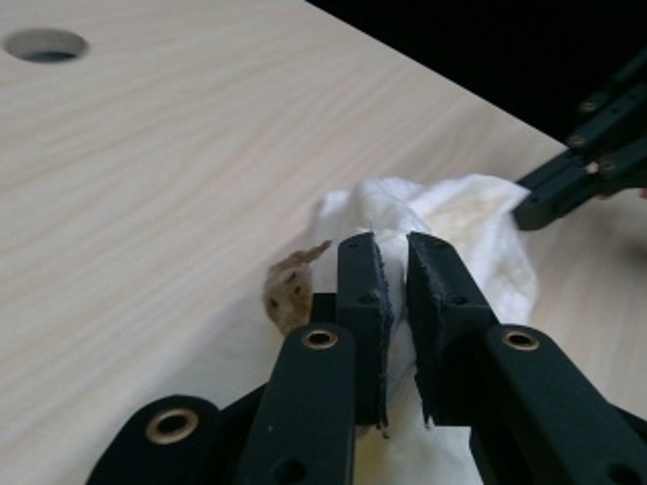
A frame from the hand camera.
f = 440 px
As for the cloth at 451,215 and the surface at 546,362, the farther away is the cloth at 451,215.
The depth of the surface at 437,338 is 7.9 cm.
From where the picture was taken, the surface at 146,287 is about 20.8 cm away.
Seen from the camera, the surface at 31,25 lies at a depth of 32.7 cm.
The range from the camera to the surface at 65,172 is 24.3 cm.
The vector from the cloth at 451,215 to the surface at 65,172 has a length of 20.2 cm.
